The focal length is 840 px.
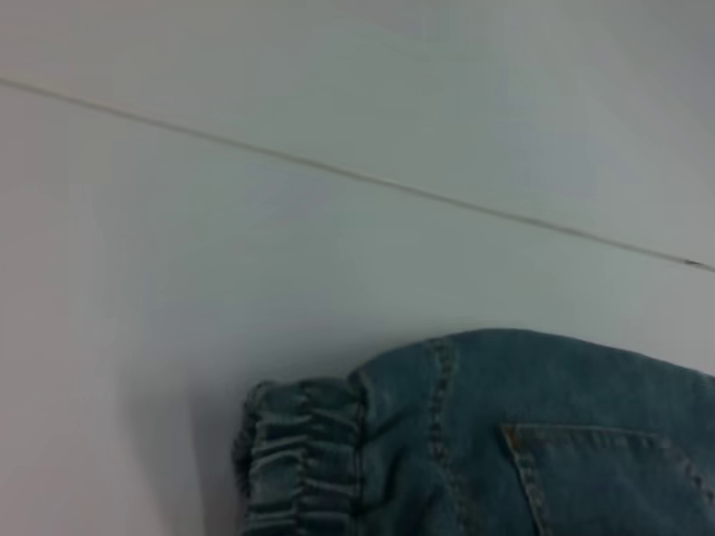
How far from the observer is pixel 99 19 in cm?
35.9

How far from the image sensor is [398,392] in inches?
11.49

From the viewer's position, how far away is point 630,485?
0.360 meters

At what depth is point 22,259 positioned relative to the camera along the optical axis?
265 millimetres

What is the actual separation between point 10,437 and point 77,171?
109 mm

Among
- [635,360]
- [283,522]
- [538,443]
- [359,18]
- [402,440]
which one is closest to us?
[283,522]

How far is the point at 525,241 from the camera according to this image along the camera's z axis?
1.451 ft

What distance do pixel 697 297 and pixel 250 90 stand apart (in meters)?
0.296

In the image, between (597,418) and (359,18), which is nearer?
(597,418)

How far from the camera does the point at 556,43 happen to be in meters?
0.640

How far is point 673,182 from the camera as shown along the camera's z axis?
0.598 meters

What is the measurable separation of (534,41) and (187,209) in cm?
38.3

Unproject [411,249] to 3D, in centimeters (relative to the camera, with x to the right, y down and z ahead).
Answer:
(2.5, -0.8, 38.2)

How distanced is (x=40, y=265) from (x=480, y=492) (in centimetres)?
17.1

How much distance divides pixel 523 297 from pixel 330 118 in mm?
128

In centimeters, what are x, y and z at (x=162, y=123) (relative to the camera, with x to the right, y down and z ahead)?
(-8.0, -6.0, 34.1)

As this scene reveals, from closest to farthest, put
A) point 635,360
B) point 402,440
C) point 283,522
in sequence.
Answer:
point 283,522 < point 402,440 < point 635,360

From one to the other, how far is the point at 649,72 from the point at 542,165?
0.876 feet

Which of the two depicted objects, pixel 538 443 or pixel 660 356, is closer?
pixel 538 443

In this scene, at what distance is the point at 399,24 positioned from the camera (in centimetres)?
51.6

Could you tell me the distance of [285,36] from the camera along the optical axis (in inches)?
17.13

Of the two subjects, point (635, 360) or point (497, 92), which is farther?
point (497, 92)

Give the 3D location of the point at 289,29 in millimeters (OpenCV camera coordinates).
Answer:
(-36, -126, 442)
